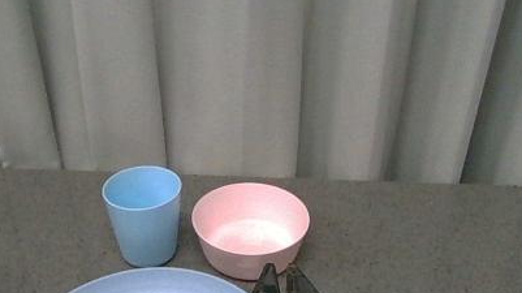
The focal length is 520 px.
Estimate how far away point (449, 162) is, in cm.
66.3
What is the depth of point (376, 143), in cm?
65.9
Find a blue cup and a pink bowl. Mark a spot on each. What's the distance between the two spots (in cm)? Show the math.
Blue cup: at (141, 195), depth ≈ 55.1 cm
Pink bowl: at (247, 224), depth ≈ 58.6 cm
Gap in the image plane ≈ 12.0 cm
Depth gap = 58.6 − 55.1 = 3.5 cm
Total distance = √(gap in the image plane² + depth gap²) = √(12.0² + 3.5²) = 12.5 cm
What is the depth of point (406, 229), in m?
0.585
